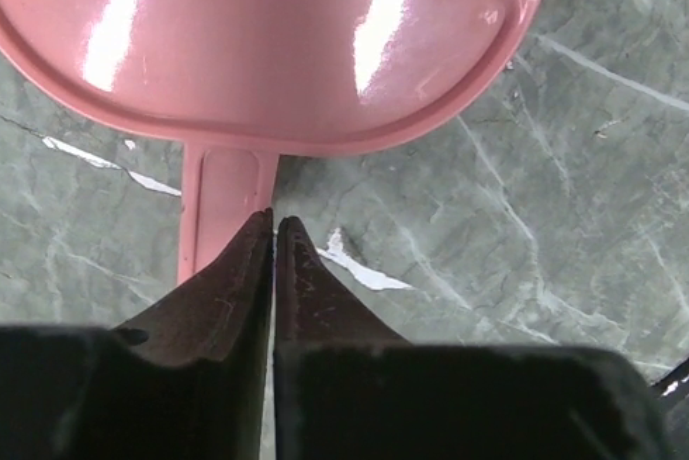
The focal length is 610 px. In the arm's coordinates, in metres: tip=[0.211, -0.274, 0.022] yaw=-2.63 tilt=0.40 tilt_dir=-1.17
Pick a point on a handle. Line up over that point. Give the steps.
Handle: pixel (229, 175)
Going straight down, the gripper lands at: (275, 197)
Offset right in the picture ≈ -0.012 m
Offset up in the picture ≈ 0.010 m
Picture right, in the arm's axes = (cos(yaw), sin(yaw)) = (cos(-2.63), sin(-2.63)) = (-0.872, -0.490)
Picture up, in the arm's axes = (-sin(yaw), cos(yaw)) = (0.490, -0.872)
Move = offset right * picture right + offset up * picture up = -0.012 * (-0.872, -0.490) + 0.010 * (0.490, -0.872) = (0.015, -0.003) m
Target = tip + move = (0.211, -0.274) + (0.015, -0.003) = (0.226, -0.277) m
Length of the move = sqrt(0.015^2 + (-0.003)^2) = 0.015 m
Lined up before moving (within 0.02 m)? 0.015 < 0.02, so yes
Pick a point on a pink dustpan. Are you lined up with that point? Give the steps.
Pink dustpan: pixel (255, 37)
Going straight down, the gripper lands at: (275, 197)
Offset right in the picture ≈ -0.005 m
Offset up in the picture ≈ 0.046 m
Picture right, in the arm's axes = (cos(yaw), sin(yaw)) = (cos(-2.63), sin(-2.63)) = (-0.872, -0.490)
Picture up, in the arm's axes = (-sin(yaw), cos(yaw)) = (0.490, -0.872)
Move = offset right * picture right + offset up * picture up = -0.005 * (-0.872, -0.490) + 0.046 * (0.490, -0.872) = (0.027, -0.038) m
Target = tip + move = (0.211, -0.274) + (0.027, -0.038) = (0.238, -0.312) m
Length of the move = sqrt(0.027^2 + (-0.038)^2) = 0.047 m
Lined up (within 0.02 m)? 0.047 >= 0.02, so no
